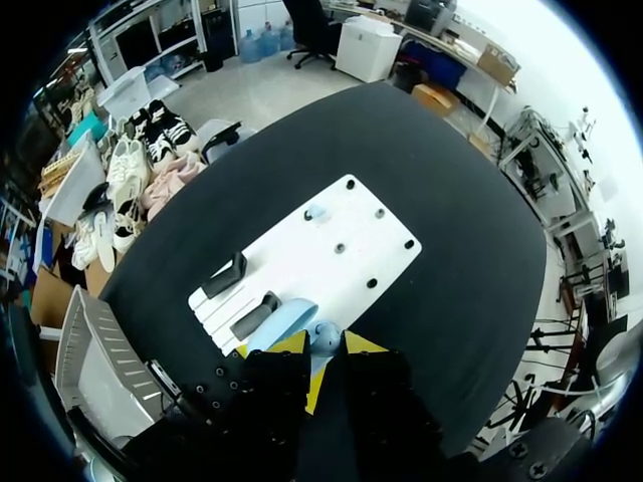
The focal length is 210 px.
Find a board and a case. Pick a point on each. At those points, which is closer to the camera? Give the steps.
Board: at (352, 256), depth ≈ 27.4 cm
Case: at (286, 321), depth ≈ 9.8 cm
Comparison: 9.8 < 27.4
Closer: case
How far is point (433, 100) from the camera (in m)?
1.476
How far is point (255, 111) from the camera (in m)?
1.386
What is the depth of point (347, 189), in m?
0.304
